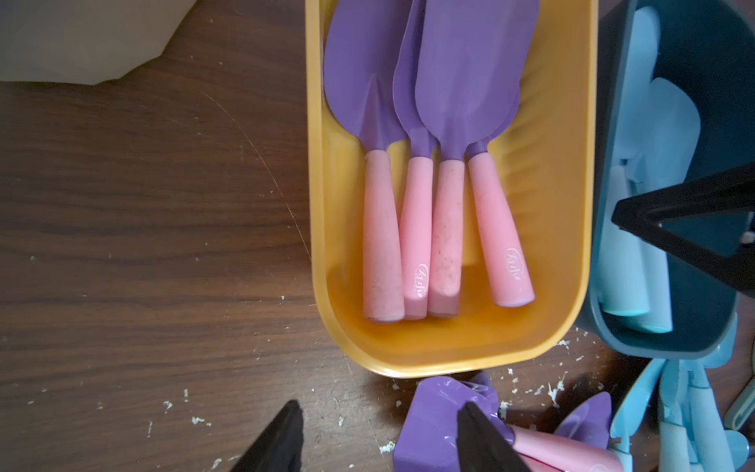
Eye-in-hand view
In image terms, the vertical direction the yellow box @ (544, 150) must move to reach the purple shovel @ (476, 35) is up.
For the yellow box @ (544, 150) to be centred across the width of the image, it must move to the left.
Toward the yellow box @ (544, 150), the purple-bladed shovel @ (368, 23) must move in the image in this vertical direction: down.
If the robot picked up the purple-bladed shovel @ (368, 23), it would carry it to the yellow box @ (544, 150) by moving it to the right in the frame.
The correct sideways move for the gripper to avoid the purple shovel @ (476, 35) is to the left.
